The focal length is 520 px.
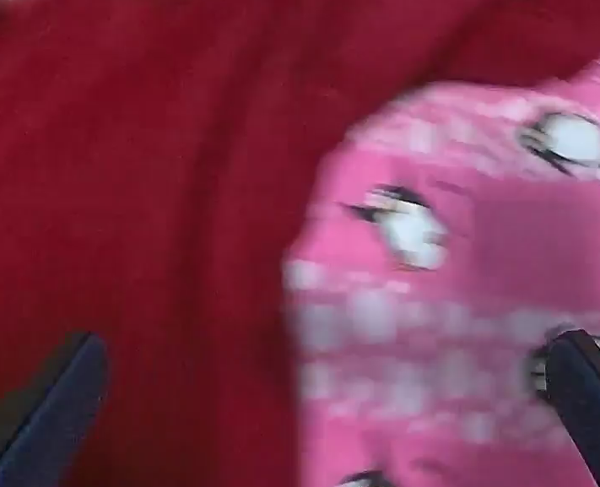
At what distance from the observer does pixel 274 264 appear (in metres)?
0.227

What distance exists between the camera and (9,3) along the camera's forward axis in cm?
36.7

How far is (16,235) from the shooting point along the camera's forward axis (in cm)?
24.2

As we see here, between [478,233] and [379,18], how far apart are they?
15.6 cm

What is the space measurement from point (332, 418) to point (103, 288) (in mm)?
116

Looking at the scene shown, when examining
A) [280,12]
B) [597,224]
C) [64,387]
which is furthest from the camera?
[280,12]

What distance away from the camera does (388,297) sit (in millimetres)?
219

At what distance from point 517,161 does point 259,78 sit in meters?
0.144

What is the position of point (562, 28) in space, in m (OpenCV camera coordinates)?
(0.175, -0.140, 0.293)

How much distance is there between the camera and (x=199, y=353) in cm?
21.2

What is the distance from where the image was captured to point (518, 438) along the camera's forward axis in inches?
7.42

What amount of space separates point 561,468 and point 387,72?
0.716 feet

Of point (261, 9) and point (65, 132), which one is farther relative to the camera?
point (261, 9)

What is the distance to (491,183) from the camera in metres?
0.244

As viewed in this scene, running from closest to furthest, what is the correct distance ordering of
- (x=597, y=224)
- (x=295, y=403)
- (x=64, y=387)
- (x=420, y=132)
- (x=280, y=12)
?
(x=64, y=387) → (x=295, y=403) → (x=597, y=224) → (x=420, y=132) → (x=280, y=12)

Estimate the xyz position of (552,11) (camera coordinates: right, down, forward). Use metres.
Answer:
(0.173, -0.155, 0.300)

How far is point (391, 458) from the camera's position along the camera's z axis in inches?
7.50

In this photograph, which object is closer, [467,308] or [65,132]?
[467,308]

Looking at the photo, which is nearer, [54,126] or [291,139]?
[291,139]

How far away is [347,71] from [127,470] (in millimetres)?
224

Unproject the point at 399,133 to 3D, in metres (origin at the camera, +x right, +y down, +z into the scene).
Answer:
(0.052, -0.057, 0.264)

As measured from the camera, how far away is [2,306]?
22.5 cm

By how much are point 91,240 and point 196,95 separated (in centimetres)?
9.6
